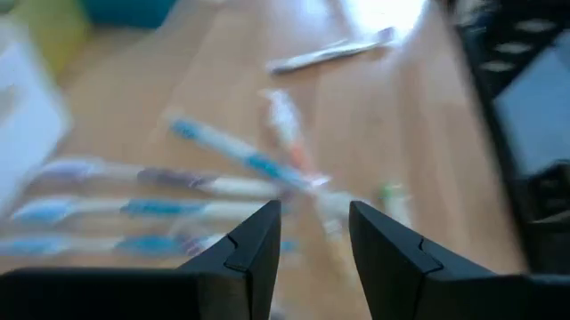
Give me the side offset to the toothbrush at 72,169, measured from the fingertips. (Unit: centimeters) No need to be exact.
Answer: 17 centimeters left
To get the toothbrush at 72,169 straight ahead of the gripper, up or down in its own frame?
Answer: down
